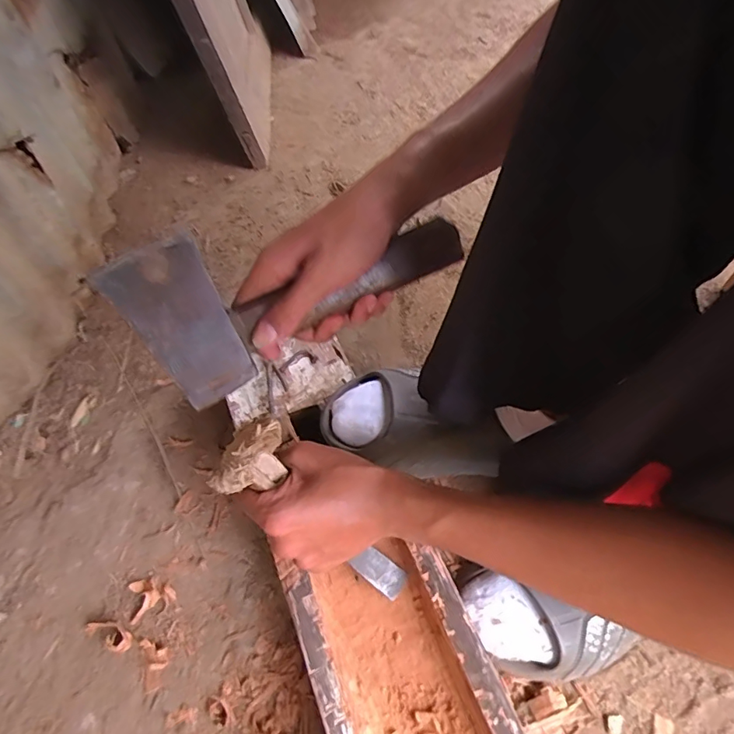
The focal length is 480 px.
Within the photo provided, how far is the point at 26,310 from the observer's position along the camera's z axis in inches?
22.54

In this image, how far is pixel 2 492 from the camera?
52.7 cm

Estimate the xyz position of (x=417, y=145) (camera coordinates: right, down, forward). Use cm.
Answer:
(3.6, -15.6, 33.8)

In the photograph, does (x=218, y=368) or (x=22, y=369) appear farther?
(x=22, y=369)

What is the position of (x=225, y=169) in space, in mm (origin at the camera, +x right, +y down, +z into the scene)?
(-244, -342, 834)

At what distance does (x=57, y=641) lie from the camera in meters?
0.438

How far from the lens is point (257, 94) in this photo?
0.973 metres

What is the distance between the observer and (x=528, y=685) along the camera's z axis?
41.6 cm

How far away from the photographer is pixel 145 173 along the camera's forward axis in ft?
2.657

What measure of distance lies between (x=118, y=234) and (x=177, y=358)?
1.748 ft

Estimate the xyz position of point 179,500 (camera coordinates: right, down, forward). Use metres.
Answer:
(-0.194, 0.138, 0.499)

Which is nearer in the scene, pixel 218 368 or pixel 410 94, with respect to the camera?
pixel 218 368

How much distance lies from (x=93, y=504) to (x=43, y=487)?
77 mm

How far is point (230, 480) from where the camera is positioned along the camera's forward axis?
34.2 cm

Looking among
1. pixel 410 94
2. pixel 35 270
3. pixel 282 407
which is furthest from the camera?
pixel 410 94

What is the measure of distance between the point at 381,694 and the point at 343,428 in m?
0.219

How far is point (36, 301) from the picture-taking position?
589 millimetres

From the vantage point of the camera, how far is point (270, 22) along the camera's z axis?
3.169ft

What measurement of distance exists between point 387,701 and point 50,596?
0.329m

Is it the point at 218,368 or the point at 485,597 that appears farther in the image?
the point at 485,597

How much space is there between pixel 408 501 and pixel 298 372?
237mm

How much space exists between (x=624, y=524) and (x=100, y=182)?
2.698ft

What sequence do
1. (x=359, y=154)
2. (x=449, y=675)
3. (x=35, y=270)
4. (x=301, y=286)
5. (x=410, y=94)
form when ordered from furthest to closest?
(x=410, y=94) → (x=359, y=154) → (x=35, y=270) → (x=449, y=675) → (x=301, y=286)
